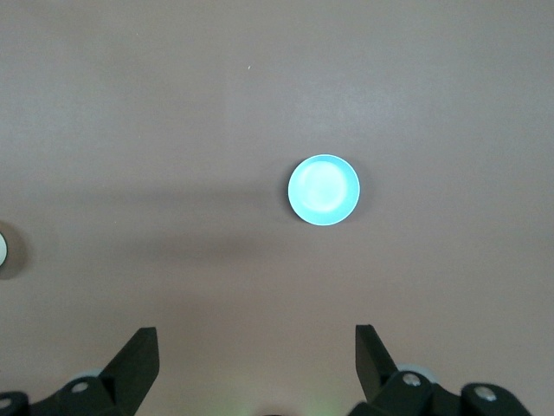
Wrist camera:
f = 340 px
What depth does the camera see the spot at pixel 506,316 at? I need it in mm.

643 millimetres

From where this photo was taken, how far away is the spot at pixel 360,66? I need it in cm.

56.8 centimetres

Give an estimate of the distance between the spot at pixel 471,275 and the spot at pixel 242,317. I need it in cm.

44.5 centimetres

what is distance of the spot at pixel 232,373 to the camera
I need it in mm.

682 millimetres

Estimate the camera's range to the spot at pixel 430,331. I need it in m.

0.653 metres

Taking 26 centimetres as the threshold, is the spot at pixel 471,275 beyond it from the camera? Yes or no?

Yes

